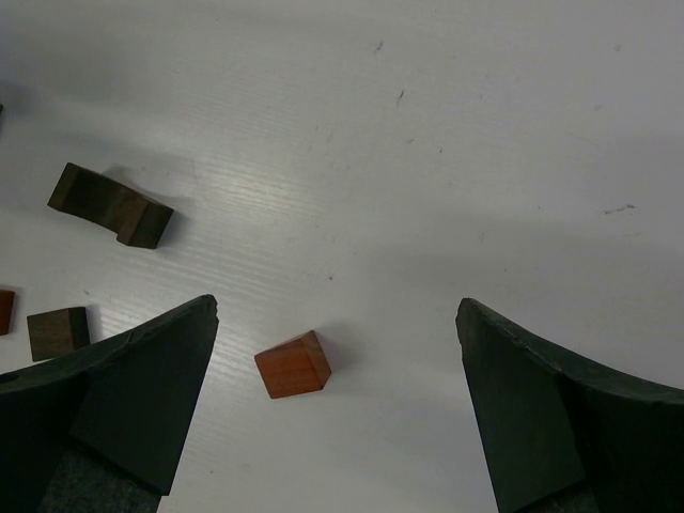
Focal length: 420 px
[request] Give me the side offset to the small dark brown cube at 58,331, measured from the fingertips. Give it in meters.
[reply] 0.179 meters left
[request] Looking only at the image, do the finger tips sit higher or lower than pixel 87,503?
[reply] higher
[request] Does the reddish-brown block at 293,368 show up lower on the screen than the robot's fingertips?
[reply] yes
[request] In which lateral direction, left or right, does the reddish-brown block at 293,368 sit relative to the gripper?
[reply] left
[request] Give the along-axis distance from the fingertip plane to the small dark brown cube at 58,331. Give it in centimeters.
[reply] ~4.7 centimeters
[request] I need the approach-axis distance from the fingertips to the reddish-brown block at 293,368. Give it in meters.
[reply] ~0.019 meters
